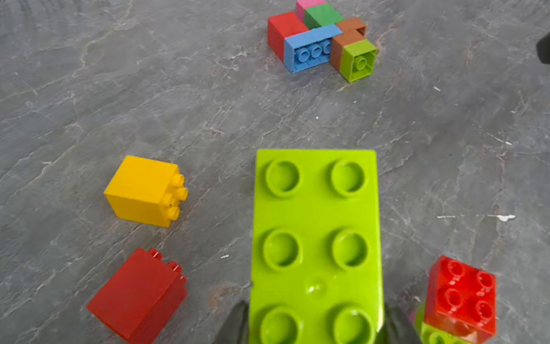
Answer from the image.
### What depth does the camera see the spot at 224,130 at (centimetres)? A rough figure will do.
33

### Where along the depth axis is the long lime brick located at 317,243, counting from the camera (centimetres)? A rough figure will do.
9

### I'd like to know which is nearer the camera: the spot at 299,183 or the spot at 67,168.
spot at 299,183

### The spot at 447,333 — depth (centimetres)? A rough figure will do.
19

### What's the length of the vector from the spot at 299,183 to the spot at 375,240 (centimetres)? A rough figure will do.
2

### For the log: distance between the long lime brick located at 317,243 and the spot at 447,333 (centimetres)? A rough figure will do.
15

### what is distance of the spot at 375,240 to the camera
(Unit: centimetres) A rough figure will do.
9

